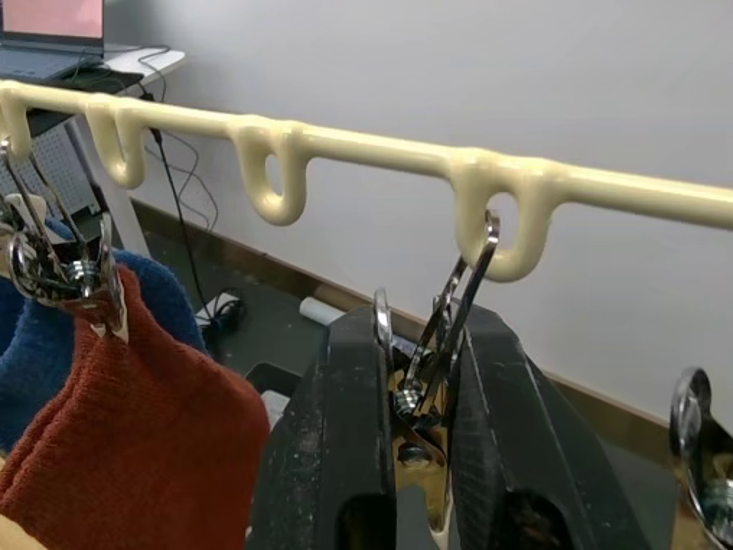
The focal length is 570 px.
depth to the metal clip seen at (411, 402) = 87 millimeters
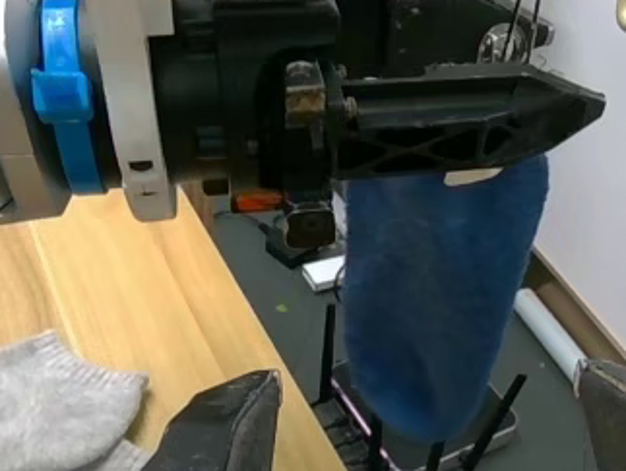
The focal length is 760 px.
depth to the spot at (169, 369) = 415 millimeters
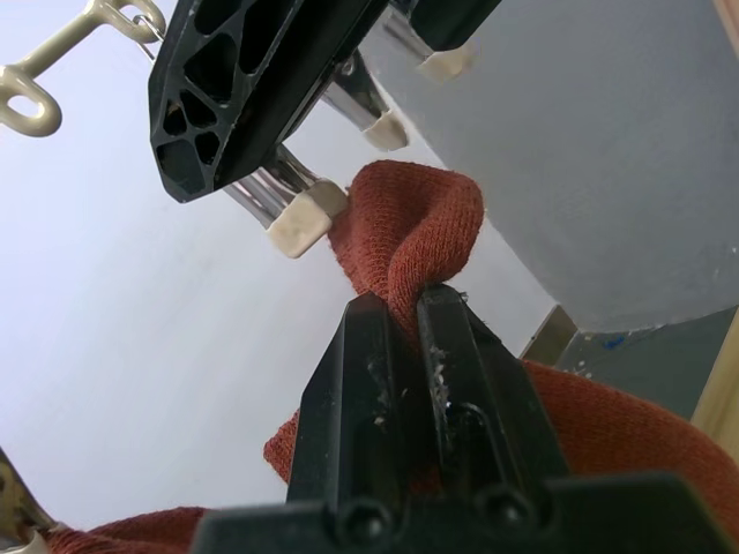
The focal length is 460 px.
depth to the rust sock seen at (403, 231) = 104 millimeters
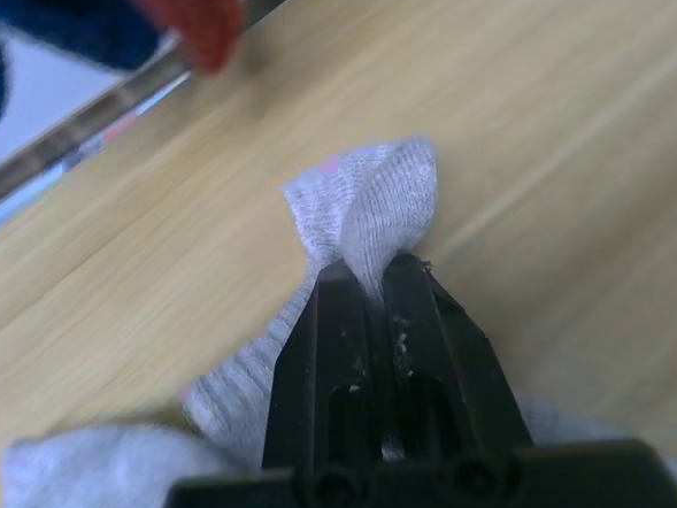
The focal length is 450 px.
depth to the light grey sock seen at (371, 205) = 95 millimeters
